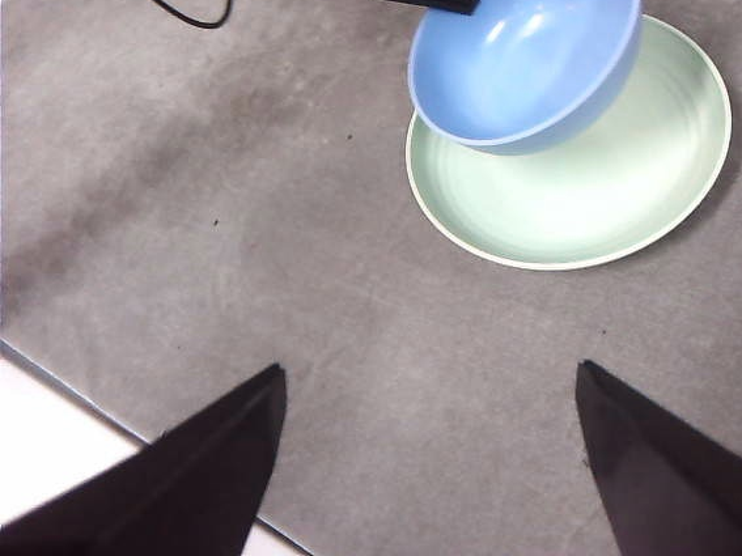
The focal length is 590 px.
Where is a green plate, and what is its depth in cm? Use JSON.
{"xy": [589, 178], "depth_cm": 37.9}
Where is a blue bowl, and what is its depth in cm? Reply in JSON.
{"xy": [530, 38], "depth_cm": 38.7}
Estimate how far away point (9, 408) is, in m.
0.435
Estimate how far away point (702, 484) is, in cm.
7.6
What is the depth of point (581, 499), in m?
0.302
